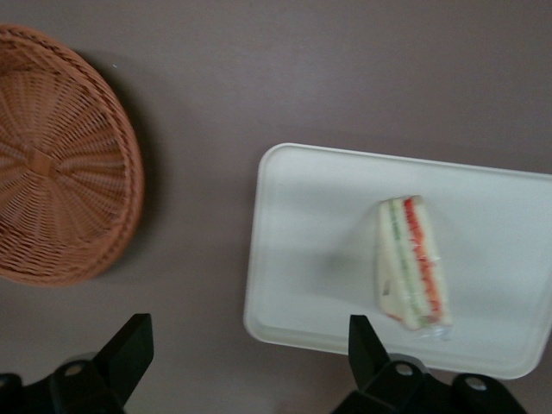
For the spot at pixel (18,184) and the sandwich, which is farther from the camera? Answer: The farther one is the spot at pixel (18,184).
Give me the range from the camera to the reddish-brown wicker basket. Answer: About 42 centimeters from the camera.
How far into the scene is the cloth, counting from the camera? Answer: I'd need a view that shows the cloth, and this one doesn't.
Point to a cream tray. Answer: (310,251)
